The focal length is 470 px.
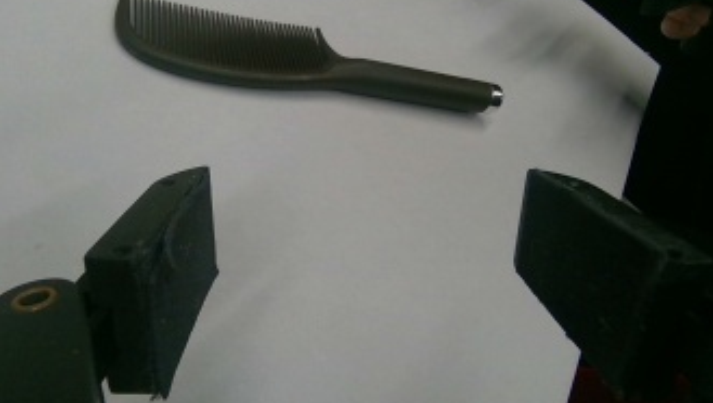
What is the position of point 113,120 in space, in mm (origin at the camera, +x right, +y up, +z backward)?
(-96, 32, -178)

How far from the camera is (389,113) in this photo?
266 mm

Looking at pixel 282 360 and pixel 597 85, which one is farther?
pixel 597 85

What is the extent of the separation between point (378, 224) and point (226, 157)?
0.243 ft

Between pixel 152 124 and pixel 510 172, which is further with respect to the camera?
pixel 510 172

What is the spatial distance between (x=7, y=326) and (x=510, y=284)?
0.720 feet

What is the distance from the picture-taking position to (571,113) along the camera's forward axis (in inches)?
14.74

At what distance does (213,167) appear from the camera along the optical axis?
190 mm

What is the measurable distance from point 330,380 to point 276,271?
44 mm

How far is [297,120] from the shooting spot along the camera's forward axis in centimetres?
22.8

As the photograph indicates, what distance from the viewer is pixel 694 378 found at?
2.97 inches

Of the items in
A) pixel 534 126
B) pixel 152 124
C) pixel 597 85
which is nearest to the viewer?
pixel 152 124

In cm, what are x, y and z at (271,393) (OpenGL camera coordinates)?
(-2.8, -6.3, -15.4)

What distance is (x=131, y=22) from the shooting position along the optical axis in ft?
0.674

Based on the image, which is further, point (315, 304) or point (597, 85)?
point (597, 85)

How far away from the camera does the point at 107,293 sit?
65 mm

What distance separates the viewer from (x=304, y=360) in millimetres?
165

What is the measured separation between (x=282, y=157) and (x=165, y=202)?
13.2 centimetres

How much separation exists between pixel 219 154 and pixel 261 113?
1.38 inches

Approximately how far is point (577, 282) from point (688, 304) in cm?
1.8

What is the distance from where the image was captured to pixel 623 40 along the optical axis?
521mm

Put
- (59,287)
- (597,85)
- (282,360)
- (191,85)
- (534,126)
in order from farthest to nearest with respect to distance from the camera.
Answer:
(597,85) > (534,126) > (191,85) > (282,360) > (59,287)

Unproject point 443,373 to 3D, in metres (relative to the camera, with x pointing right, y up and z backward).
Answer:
(0.034, -0.069, -0.191)
